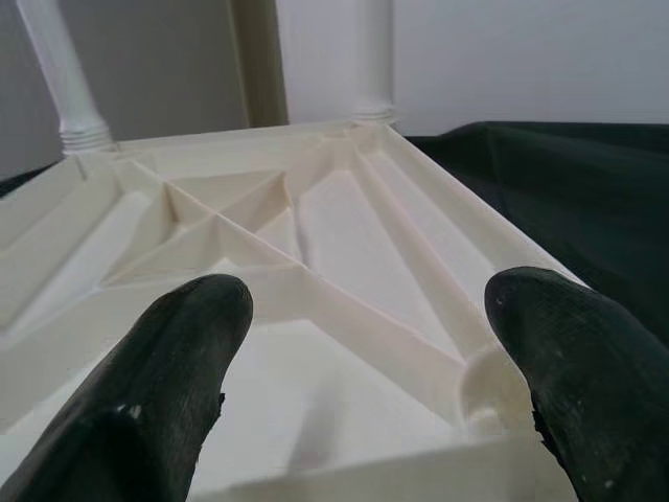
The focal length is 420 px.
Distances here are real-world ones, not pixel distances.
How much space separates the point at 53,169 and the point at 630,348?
1.504 ft

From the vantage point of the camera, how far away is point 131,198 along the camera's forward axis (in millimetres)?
368

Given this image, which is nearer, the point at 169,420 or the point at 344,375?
the point at 169,420

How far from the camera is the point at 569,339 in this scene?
0.073 metres

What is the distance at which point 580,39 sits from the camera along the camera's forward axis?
1.317 feet

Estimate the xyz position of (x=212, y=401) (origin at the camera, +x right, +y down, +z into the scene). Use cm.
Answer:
(-2.3, 2.9, 7.9)

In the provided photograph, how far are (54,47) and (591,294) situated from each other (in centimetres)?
51.6

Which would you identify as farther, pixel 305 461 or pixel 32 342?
pixel 32 342

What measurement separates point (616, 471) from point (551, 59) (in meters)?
0.447

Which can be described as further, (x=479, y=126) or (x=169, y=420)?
(x=479, y=126)

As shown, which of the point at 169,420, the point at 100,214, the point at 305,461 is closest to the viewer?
the point at 169,420

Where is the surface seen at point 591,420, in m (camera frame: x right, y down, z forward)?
(0.040, 0.027, 0.065)

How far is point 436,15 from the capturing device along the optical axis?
425mm

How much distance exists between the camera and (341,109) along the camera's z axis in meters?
0.471

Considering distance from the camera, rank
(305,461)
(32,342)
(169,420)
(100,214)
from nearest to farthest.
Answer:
(169,420), (305,461), (32,342), (100,214)

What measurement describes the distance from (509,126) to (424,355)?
1.185ft

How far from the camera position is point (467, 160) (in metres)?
0.430

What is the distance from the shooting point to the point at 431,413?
14.4cm

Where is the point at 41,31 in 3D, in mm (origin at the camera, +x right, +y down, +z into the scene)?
(-284, -207, 411)

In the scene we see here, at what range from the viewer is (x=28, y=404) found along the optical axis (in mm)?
168

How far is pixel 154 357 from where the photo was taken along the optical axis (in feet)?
0.211

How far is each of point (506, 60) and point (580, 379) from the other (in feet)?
1.419

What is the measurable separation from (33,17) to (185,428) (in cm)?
49.9
